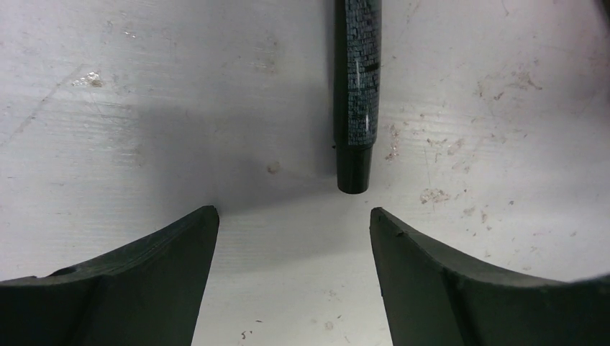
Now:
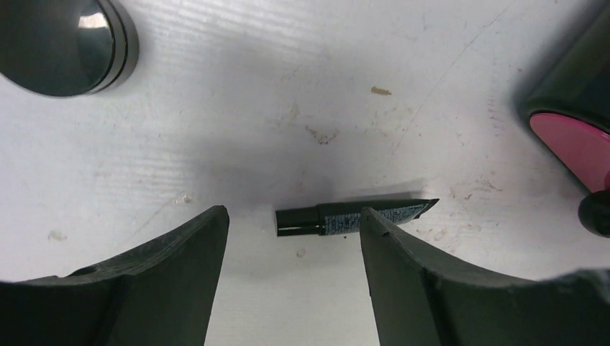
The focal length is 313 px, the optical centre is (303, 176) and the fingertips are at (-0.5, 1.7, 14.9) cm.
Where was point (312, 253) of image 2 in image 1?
[287, 167]
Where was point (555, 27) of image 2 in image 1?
out of view
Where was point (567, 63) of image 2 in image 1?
out of view
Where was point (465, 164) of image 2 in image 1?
[505, 47]
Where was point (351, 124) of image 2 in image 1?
out of view
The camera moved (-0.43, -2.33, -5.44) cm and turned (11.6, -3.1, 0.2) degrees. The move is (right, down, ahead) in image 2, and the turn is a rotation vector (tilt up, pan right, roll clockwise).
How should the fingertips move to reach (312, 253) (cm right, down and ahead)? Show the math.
In image 1: (287, 167)
Lens distortion: small
Without the rotation = (287, 167) rotated by (-11.6, 3.1, -0.2) degrees = (304, 231)
Disparity in y = 231 - 253 = -22 px
Pixels from centre = 231 - 176 = 55 px
Depth = (focal length · move down - pixels from centre · move ahead) / disparity = (313 · (-2.33) - 55 · (-5.44)) / (-22) = (-729.29 - (-299.2)) / (-22) = -430.09 / (-22) = 19.5 cm
Right of the camera = (x - centre x) · depth / focal length = (312 - 303) · 19.5 / 313 = 0.6 cm
Down from the camera = (y - centre y) · depth / focal length = (253 - 176) · 19.5 / 313 = 4.8 cm
Offset = (right, down, depth) - fingertips = (0.6, 4.8, 19.5) - (-0.5, 1.7, 14.9) = (1.1, 3.1, 4.6) cm
Would the fingertips close on that exact spot? no
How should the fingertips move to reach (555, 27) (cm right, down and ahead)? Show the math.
In image 1: out of view, so can't triangulate
Depth ≈ 18.2 cm
Right of the camera ≈ 14.9 cm
Down from the camera ≈ -8.8 cm
Offset = (right, down, depth) - fingertips = (14.9, -8.8, 18.2) - (-0.5, 1.7, 14.9) = (15.4, -10.5, 3.3) cm
Would the fingertips close on that exact spot? no
